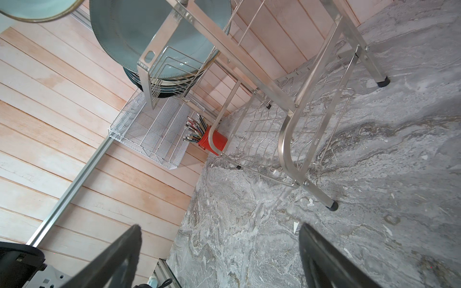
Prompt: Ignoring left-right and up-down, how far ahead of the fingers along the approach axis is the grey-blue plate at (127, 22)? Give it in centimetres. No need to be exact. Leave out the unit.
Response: 27

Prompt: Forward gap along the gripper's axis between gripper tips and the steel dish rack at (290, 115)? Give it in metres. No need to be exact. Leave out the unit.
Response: 0.15

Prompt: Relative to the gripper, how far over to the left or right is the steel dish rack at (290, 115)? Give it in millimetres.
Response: right by 99

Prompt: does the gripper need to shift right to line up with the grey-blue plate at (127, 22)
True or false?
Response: false

